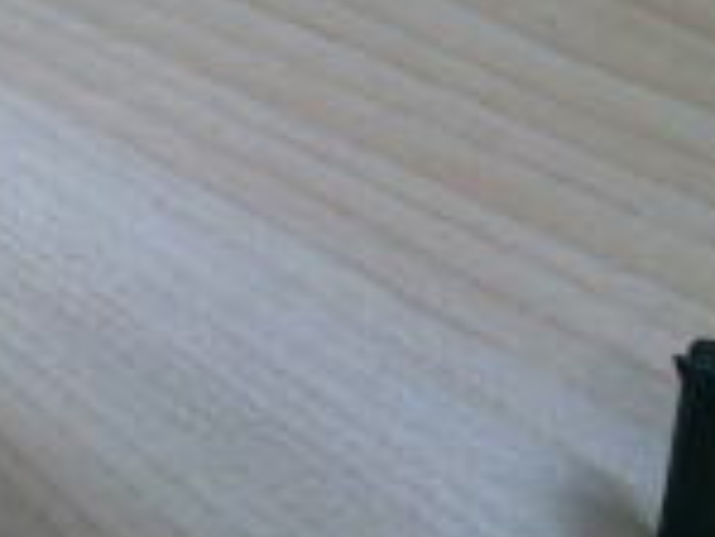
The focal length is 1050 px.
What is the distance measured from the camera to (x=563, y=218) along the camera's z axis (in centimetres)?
12.9

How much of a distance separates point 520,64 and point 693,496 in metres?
0.070

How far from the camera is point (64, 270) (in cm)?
11.6

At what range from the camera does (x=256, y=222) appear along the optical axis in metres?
0.123

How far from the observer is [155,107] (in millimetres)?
130

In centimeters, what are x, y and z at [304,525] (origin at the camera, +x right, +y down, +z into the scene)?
(-0.6, 2.6, 10.4)

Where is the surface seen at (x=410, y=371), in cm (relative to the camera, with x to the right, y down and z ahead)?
(0.5, 1.1, 11.5)

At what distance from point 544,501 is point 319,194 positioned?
1.72 inches

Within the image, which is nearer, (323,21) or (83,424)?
(83,424)

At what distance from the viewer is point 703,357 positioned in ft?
0.295

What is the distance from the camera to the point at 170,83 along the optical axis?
133mm

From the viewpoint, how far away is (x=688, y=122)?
0.140 m

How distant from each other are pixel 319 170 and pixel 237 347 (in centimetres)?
2.6

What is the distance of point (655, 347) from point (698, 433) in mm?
34

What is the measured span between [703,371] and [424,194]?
4.8 cm

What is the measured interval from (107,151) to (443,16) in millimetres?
50

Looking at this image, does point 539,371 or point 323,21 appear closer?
point 539,371

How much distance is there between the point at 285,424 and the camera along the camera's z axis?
0.110m

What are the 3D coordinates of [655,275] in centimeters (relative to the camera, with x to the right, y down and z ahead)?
(3.3, 0.1, 12.7)

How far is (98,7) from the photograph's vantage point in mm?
138
